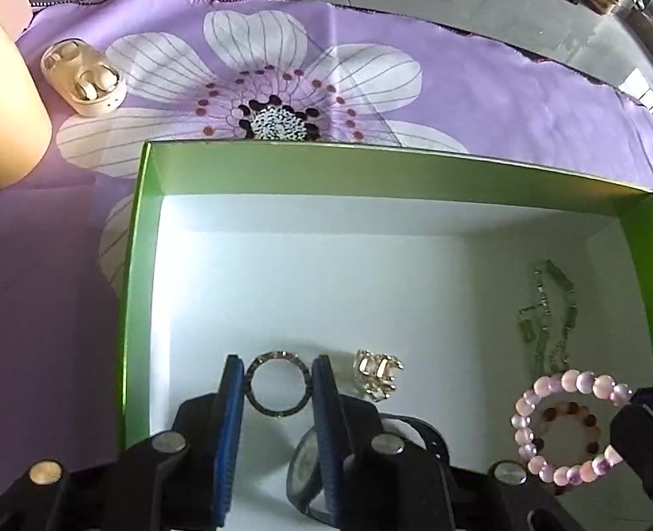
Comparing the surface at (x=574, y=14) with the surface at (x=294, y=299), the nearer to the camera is the surface at (x=294, y=299).
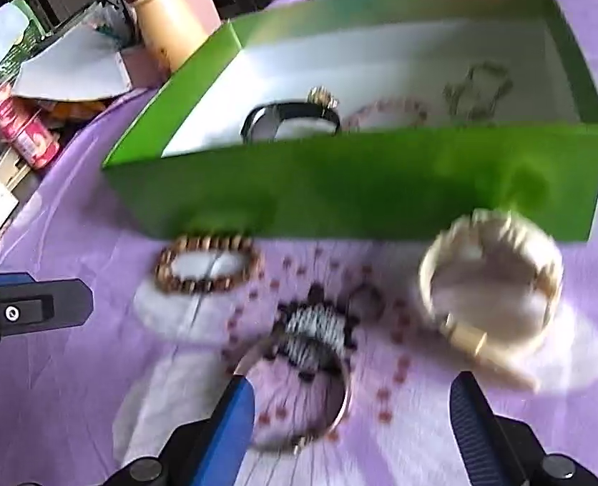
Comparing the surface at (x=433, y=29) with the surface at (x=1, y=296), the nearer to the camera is the surface at (x=1, y=296).
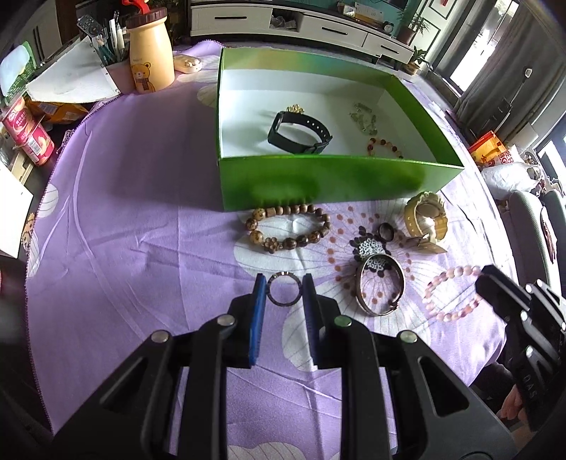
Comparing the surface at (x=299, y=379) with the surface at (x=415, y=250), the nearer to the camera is the surface at (x=299, y=379).
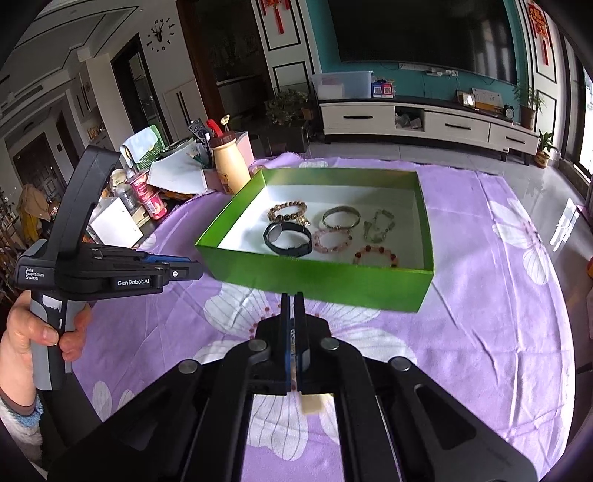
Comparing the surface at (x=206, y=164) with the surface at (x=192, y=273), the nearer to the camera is the surface at (x=192, y=273).
